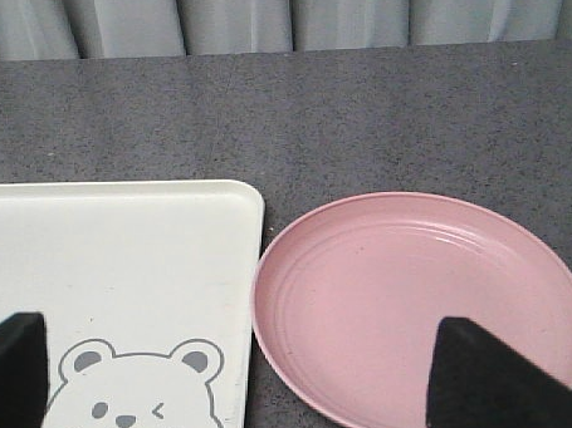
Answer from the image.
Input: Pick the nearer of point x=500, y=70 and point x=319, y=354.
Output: point x=319, y=354
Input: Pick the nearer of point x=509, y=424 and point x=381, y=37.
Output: point x=509, y=424
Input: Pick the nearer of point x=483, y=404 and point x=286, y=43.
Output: point x=483, y=404
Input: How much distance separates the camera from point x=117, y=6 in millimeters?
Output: 692
